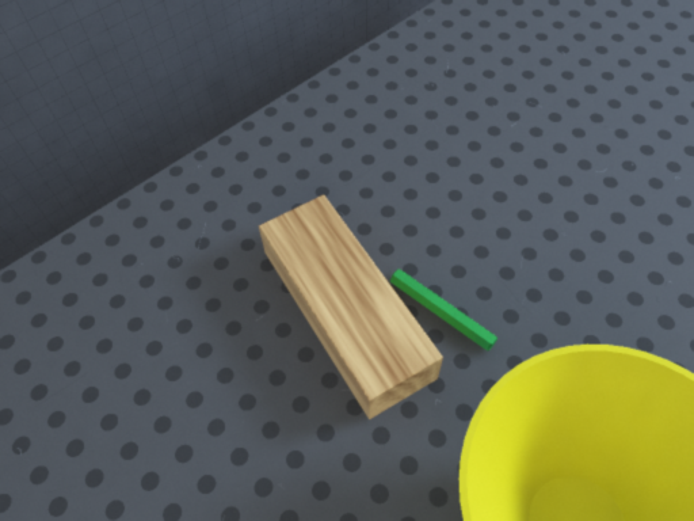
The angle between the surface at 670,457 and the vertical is 30 degrees.
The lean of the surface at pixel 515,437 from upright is 30 degrees.
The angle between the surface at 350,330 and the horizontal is 0 degrees.
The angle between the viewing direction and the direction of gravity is 32 degrees.
